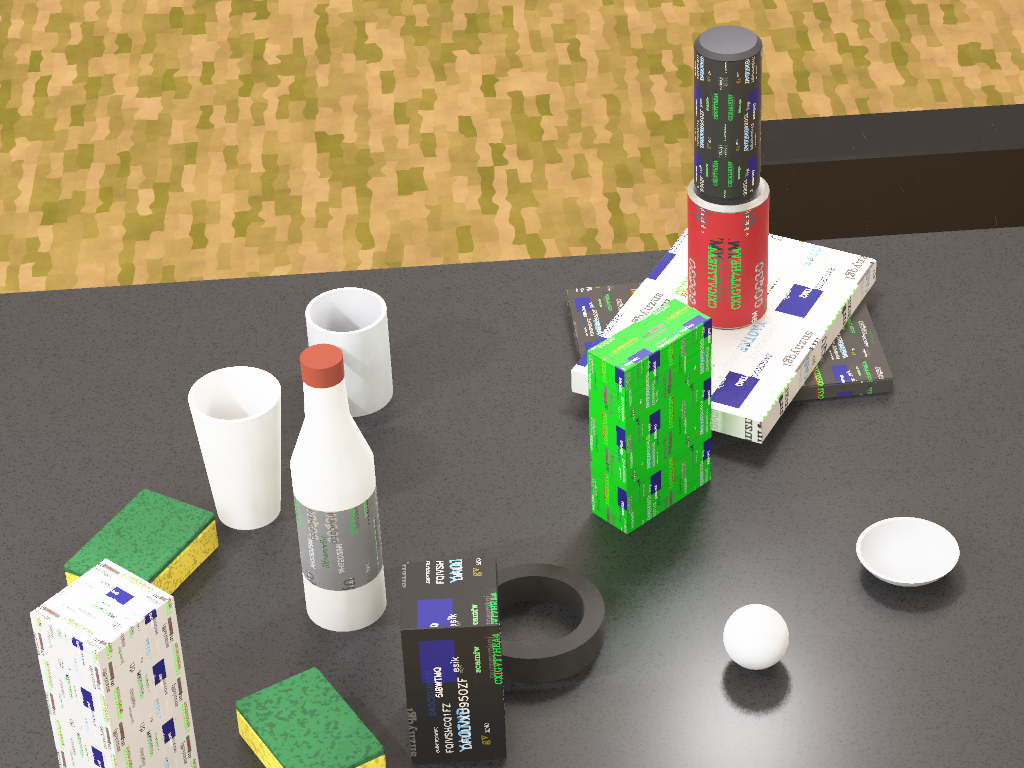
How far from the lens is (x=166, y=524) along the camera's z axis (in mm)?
2064

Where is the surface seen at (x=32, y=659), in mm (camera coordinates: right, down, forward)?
(-353, 203, 1998)

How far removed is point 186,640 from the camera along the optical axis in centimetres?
200.8

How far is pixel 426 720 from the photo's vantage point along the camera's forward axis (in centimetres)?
187.0

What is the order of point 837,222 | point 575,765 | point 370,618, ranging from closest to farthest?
1. point 575,765
2. point 370,618
3. point 837,222

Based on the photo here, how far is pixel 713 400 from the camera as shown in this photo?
2157 millimetres

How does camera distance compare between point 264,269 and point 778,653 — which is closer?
point 778,653

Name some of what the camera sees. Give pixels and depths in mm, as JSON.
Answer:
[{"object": "can", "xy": [727, 112], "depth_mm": 2111}, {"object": "box", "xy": [453, 660], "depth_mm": 1837}]

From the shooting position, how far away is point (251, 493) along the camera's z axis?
6.834 feet

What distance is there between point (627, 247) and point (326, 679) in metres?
1.977

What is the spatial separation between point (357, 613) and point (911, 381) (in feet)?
1.723

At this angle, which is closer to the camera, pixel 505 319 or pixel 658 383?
pixel 658 383

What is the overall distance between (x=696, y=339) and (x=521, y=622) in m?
0.250

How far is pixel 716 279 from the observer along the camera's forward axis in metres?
2.199

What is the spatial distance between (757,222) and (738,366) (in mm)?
117

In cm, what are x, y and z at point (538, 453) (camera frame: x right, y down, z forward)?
(2.1, 5.6, 217.0)

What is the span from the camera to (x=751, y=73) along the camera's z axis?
6.881 ft

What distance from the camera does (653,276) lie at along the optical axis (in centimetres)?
229.9
